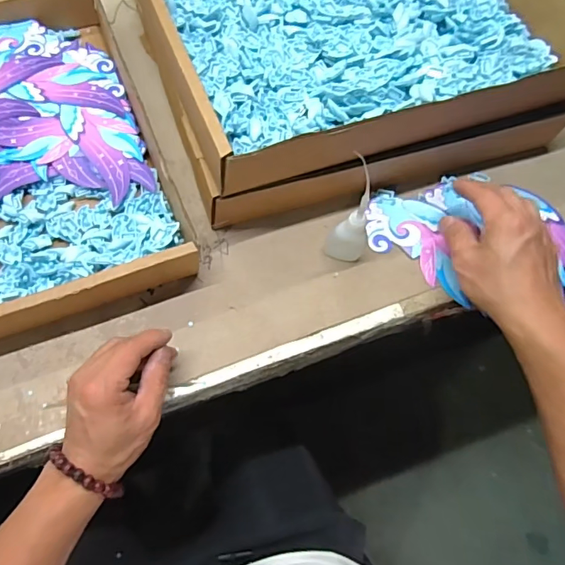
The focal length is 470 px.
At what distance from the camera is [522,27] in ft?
1.731

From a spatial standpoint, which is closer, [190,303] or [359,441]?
[190,303]

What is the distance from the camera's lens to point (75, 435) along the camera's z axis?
32.5 cm

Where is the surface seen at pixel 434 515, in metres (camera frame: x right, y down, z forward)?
(0.306, 0.494, 1.088)

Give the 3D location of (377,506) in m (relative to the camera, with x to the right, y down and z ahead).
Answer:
(0.185, 0.469, 1.050)

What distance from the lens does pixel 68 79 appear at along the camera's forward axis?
1.573ft

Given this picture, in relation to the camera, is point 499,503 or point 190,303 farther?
point 499,503

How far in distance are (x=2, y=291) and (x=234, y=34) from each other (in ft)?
1.104

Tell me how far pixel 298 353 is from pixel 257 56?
0.292 metres

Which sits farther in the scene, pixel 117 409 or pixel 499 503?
pixel 499 503

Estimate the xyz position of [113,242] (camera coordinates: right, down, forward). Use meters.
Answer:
(-0.162, -0.038, 0.425)

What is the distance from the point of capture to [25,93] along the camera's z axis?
18.21 inches

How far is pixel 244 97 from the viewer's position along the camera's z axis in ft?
1.435

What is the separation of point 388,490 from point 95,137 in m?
0.944

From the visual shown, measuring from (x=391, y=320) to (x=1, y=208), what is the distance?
388 millimetres

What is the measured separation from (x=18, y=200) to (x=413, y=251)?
38.9 cm

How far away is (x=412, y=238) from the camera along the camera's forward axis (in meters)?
0.489

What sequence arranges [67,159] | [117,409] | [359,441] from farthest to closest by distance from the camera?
[359,441], [67,159], [117,409]

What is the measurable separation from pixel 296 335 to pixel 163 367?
0.131 m

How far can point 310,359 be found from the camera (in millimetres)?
443

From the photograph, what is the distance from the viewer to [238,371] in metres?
0.413

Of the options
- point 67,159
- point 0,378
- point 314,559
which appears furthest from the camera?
point 314,559

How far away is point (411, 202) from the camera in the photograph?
0.503 m
